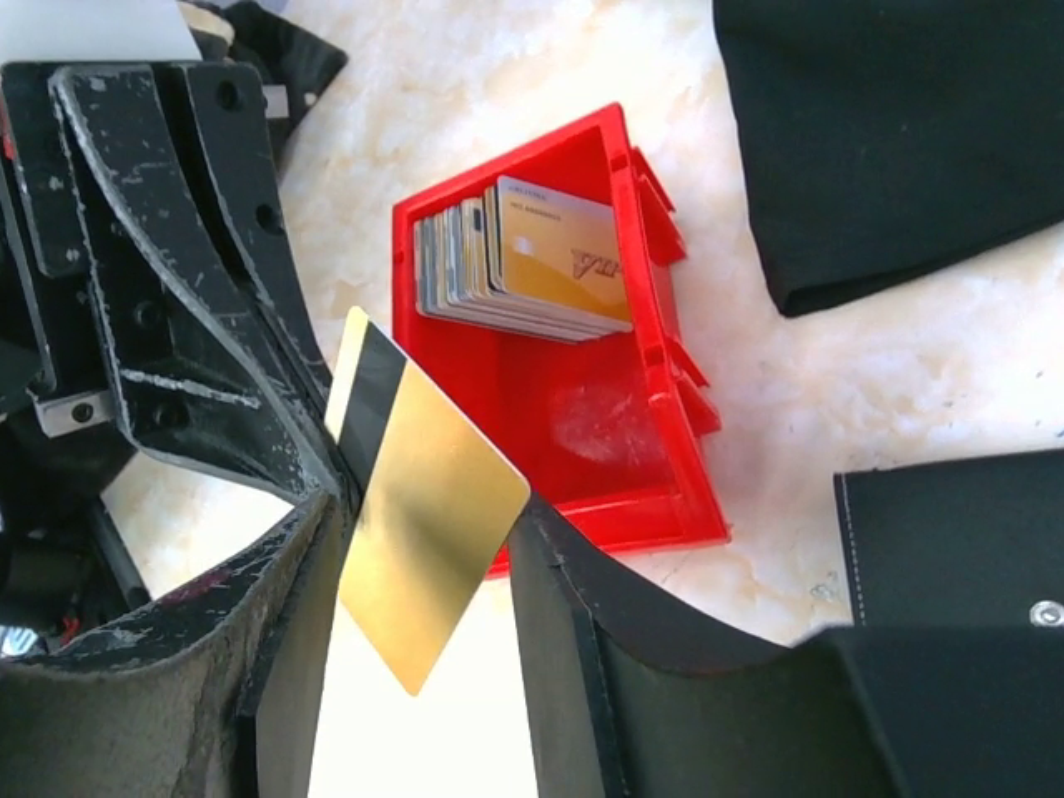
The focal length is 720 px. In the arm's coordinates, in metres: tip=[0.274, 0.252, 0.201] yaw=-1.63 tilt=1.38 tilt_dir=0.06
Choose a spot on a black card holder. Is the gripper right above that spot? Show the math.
Black card holder: pixel (991, 541)
Where the gripper would land: (426, 502)
Gap right in the image ≈ 0.107 m
Gap up in the image ≈ 0.015 m, after correcting for the viewing angle (in raw pixels, the point is below the landing spot)
Image right, in the arm's axes = (cos(yaw), sin(yaw)) = (cos(-1.63), sin(-1.63)) = (-0.059, -0.998)
Image up, in the arm's axes = (-sin(yaw), cos(yaw)) = (0.998, -0.059)
Move = gap right × image right + gap up × image up = 0.107 × (-0.059, -0.998) + 0.015 × (0.998, -0.059) = (0.009, -0.108) m
Goal = tip + move = (0.274, 0.252) + (0.009, -0.108) = (0.283, 0.144) m
Length of the move = √(0.009² + (-0.108)²) = 0.108 m
Lined up (within 0.02 m)? 0.108 ≥ 0.02, so no
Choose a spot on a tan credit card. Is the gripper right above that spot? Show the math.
Tan credit card: pixel (561, 258)
Where the gripper would land: (426, 502)
Gap right in the image ≈ -0.014 m, after correcting for the viewing angle (in raw pixels, the point is right of the landing spot)
Gap up in the image ≈ 0.152 m
Image right, in the arm's axes = (cos(yaw), sin(yaw)) = (cos(-1.63), sin(-1.63)) = (-0.059, -0.998)
Image up, in the arm's axes = (-sin(yaw), cos(yaw)) = (0.998, -0.059)
Move = gap right × image right + gap up × image up = -0.014 × (-0.059, -0.998) + 0.152 × (0.998, -0.059) = (0.153, 0.005) m
Goal = tip + move = (0.274, 0.252) + (0.153, 0.005) = (0.427, 0.257) m
Length of the move = √(0.153² + 0.005²) = 0.153 m
Lined up (within 0.02 m)? 0.153 ≥ 0.02, so no
